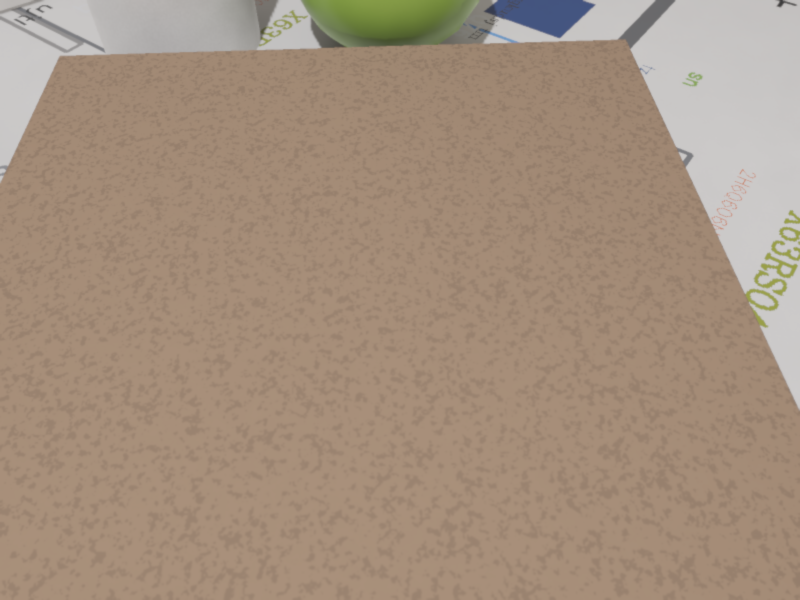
[request] For this image, determine the depth of the point at <517, 171>. (Unit: cm) Leave out the unit.
[reply] 21.5
[request] Distance of the point at <208, 37> from camera < 10cm? Write 1 for yes and 0 for no.
[reply] 0
[request] hey which is further back, the point at <798, 518> or the point at <240, 13>
[reply] point at <240, 13>
[request] How far are the point at <422, 59> and the point at <208, 37> from each other? (Unit: cm) Leave out the unit.
[reply] 9.2
